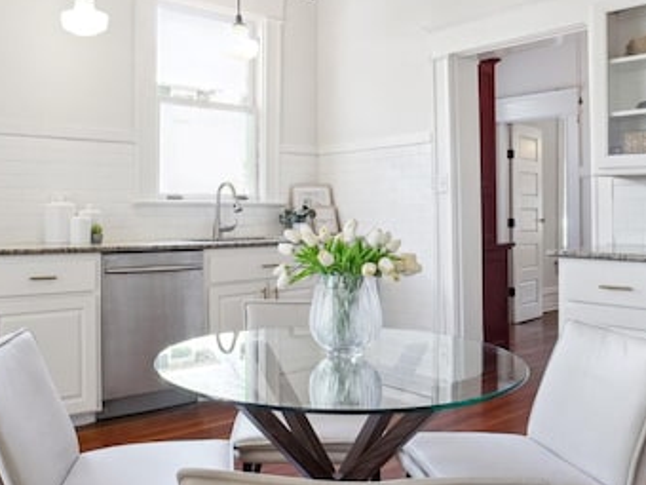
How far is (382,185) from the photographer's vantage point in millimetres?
4670

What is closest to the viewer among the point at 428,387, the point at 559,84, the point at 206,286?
the point at 428,387

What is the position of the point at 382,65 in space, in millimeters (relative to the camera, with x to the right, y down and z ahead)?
(419, -1259, 4640)

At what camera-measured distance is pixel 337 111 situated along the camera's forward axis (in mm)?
5005

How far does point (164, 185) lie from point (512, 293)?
3.75 metres

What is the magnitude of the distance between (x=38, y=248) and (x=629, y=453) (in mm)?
2731

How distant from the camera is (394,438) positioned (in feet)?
5.72

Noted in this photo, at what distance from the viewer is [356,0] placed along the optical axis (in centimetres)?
482

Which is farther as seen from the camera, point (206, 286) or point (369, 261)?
point (206, 286)

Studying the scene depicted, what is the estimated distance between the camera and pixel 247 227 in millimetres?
4785

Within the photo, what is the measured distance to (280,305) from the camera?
2622 millimetres

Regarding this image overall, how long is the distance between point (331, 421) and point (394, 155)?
272 centimetres

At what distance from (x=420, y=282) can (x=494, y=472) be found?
2703mm

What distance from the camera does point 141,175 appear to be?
13.7 feet

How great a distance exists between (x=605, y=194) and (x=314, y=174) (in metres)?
2.25

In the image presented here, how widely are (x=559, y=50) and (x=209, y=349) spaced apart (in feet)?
18.6

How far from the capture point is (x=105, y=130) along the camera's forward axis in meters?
4.01

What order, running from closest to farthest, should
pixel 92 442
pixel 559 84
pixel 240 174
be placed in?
pixel 92 442
pixel 240 174
pixel 559 84

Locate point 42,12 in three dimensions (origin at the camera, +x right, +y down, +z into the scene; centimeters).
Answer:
(-167, -137, 374)

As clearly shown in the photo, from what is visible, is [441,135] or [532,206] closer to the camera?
[441,135]

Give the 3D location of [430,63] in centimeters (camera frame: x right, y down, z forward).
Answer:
(70, -117, 430)

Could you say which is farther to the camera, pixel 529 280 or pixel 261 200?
pixel 529 280

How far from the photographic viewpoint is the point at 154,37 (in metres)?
4.21
